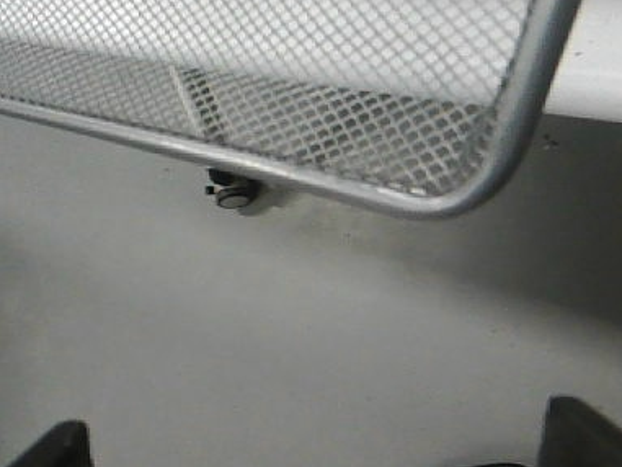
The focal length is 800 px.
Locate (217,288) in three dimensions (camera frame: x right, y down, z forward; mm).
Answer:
(-123, 73, 1056)

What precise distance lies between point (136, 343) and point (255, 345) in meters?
0.194

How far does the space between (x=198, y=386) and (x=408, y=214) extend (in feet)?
3.038

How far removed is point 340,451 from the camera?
37.61 inches

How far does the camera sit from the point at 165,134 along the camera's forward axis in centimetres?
23.2

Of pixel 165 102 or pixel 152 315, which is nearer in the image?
pixel 165 102

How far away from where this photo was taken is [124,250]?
1.142 m

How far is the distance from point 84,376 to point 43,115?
95.3 cm

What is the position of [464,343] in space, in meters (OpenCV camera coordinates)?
(0.176, 0.126, 0.910)

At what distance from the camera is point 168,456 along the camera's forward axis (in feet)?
3.481

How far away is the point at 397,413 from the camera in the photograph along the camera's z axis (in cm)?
93.1

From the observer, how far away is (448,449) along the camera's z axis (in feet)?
2.962

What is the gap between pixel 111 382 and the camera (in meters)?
1.124

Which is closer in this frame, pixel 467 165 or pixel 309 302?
pixel 467 165

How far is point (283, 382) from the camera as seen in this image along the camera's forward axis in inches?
39.28

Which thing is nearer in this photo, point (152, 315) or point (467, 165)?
point (467, 165)

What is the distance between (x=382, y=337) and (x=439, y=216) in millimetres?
804

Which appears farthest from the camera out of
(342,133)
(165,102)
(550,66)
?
(165,102)

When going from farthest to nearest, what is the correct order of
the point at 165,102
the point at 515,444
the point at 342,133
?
the point at 515,444 → the point at 165,102 → the point at 342,133

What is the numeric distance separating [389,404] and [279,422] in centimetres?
14.7

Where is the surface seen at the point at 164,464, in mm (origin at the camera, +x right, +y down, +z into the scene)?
(-196, 308, 1064)

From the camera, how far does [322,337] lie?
98.3 centimetres

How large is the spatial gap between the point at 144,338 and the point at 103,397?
0.358ft
